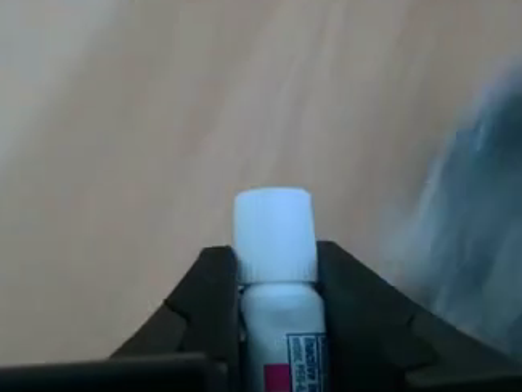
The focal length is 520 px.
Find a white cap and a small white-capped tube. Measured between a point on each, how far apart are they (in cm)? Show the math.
White cap: at (275, 232), depth ≈ 9.0 cm
Small white-capped tube: at (277, 341), depth ≈ 7.9 cm
Offset in the image plane ≈ 1.5 cm
Depth offset = 9.0 − 7.9 = 1.1 cm
Distance = √(offset in the image plane² + depth offset²) = √(1.5² + 1.1²) = 1.9 cm
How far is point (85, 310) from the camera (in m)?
0.131
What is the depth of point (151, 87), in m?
0.159
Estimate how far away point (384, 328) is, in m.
0.068
